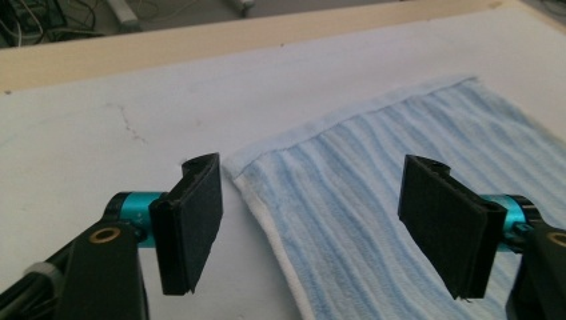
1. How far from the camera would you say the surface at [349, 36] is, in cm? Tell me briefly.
The depth of the surface at [349, 36] is 29.2 centimetres.
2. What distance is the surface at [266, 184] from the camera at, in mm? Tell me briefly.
The camera is separated from the surface at [266, 184] by 174 millimetres.
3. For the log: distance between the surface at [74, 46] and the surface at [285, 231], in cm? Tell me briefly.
From the surface at [74, 46] to the surface at [285, 231] it is 23.6 centimetres.
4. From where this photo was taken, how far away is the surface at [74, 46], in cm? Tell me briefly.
In camera coordinates, the surface at [74, 46] has a depth of 24.0 centimetres.
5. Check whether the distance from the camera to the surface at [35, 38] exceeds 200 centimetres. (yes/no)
No
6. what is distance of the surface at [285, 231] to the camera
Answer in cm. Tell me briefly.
From the viewpoint of this photo, the surface at [285, 231] is 15.8 centimetres away.
